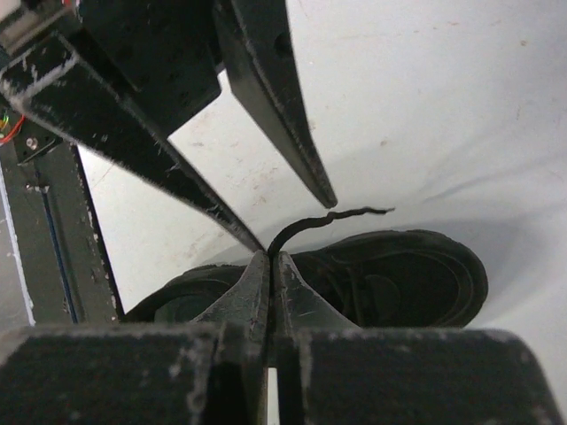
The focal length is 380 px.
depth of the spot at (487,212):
313 mm
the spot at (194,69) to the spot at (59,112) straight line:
68 mm
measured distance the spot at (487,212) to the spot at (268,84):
248 mm
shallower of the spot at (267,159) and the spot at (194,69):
The spot at (194,69)
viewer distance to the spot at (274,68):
138 mm
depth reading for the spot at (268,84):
139 mm
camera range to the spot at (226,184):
390 mm
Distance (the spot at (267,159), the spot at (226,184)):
50 mm
